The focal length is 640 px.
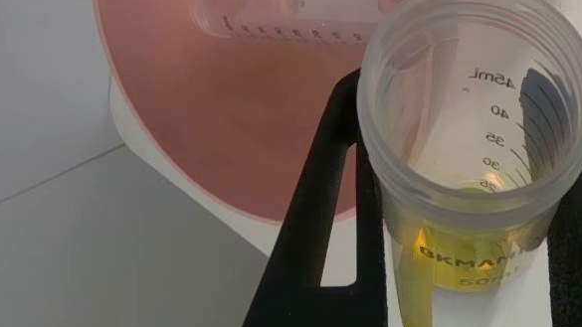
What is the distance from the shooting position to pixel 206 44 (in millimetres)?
290

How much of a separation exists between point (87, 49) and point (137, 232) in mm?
184

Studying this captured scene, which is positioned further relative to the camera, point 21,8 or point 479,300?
point 21,8

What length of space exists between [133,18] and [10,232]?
0.199 meters

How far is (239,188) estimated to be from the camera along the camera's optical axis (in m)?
0.268

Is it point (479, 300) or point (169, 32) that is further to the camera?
point (169, 32)

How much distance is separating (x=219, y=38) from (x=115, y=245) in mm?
263

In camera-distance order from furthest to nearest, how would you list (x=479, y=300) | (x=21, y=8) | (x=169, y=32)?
(x=21, y=8)
(x=169, y=32)
(x=479, y=300)

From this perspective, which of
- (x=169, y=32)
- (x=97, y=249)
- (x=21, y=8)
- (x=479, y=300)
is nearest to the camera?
(x=479, y=300)

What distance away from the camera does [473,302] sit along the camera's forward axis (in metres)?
0.118

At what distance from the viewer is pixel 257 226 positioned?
0.380 metres

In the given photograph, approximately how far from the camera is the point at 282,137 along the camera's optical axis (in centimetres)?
28.4

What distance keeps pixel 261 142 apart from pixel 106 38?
0.075 meters

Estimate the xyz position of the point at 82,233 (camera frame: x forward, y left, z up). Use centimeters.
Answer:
(46.9, 13.8, -4.6)

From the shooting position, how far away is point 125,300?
0.565 metres

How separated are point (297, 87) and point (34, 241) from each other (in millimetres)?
230

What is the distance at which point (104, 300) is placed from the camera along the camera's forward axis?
542 millimetres

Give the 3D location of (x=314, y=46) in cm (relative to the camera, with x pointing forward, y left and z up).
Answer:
(29.0, -1.1, 5.3)

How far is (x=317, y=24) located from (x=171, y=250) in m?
0.371

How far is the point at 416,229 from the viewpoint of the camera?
0.100 metres

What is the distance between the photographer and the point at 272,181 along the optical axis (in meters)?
0.268

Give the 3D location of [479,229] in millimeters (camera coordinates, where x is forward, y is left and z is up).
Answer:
(92, -27, -10)

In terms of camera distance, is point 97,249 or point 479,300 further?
point 97,249
